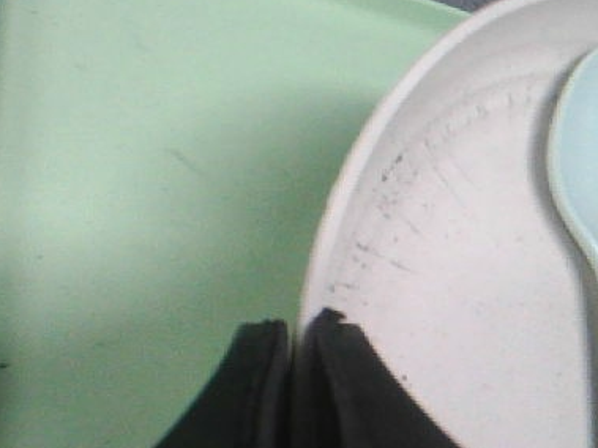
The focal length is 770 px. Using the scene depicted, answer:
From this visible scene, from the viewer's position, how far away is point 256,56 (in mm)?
266

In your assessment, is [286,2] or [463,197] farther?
[286,2]

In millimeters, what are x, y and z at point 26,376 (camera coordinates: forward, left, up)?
(187, 65, -36)

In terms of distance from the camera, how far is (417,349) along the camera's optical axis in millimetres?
162

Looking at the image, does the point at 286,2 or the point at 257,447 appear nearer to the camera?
the point at 257,447

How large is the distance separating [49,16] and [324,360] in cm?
16.4

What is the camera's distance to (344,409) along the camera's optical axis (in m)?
0.093

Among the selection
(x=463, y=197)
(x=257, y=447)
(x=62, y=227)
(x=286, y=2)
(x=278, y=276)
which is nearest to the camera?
(x=257, y=447)

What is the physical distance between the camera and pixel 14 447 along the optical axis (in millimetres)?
180

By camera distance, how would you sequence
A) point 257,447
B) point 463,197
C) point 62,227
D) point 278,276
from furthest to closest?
1. point 278,276
2. point 62,227
3. point 463,197
4. point 257,447

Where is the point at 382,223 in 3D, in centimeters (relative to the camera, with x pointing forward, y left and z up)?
(16.2, -1.8, 0.0)

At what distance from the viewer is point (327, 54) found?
28.4 cm

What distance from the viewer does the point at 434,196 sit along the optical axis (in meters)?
0.173

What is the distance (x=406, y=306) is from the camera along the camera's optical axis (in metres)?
0.162

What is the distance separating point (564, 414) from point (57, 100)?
0.157 m

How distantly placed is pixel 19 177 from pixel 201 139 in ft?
0.189

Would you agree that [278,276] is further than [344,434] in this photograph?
Yes

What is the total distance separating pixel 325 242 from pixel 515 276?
7.0 cm

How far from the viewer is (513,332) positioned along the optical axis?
0.584 ft

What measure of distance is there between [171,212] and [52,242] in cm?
3.6

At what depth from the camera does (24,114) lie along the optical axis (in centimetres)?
21.2

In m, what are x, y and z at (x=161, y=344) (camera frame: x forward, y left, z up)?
(0.208, 0.037, -0.032)

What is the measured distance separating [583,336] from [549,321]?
1.1cm
